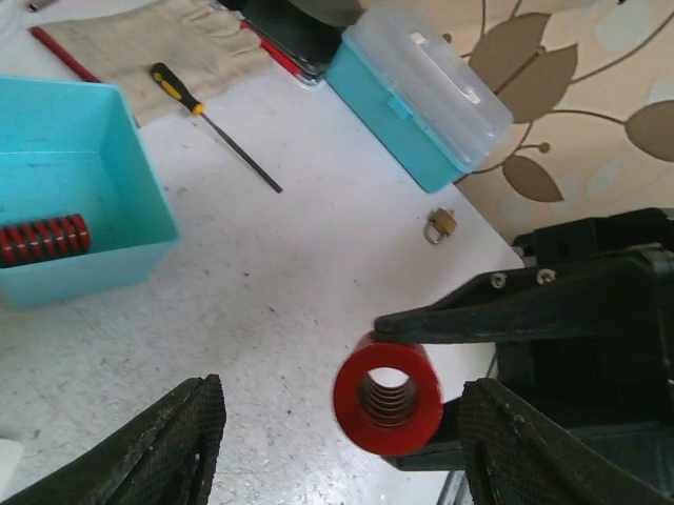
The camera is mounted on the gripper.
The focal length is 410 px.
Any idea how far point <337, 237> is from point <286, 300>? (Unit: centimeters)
11.4 centimeters

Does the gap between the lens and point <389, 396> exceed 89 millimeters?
Yes

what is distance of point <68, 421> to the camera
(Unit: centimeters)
25.7 centimeters

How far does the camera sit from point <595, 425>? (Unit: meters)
0.111 meters

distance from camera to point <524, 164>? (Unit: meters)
0.676 meters

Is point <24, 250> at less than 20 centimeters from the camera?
No

